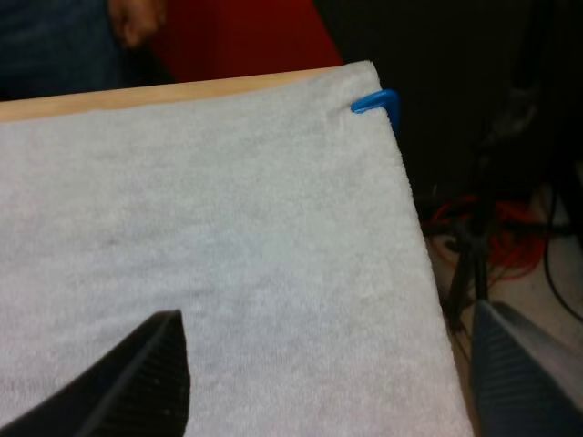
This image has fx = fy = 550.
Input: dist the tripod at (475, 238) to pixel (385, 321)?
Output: 56 centimeters
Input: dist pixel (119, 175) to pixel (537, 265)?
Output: 104 centimeters
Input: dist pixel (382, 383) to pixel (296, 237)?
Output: 16 centimeters
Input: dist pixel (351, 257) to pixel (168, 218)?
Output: 18 centimeters
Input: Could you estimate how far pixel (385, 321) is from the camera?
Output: 47 centimeters
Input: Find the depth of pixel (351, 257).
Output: 51 centimeters
